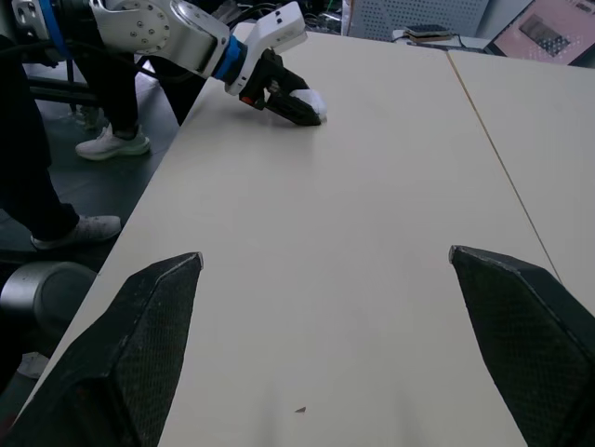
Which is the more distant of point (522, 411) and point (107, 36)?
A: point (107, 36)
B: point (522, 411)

A

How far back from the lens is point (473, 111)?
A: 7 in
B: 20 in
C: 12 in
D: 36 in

B

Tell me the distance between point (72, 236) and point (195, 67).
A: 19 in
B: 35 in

B

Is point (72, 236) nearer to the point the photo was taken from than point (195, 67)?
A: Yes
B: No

B

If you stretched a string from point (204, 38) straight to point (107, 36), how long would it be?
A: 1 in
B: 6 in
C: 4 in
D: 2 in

C

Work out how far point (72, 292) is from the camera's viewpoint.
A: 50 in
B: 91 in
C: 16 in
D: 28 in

C

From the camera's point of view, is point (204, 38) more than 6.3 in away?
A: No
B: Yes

B

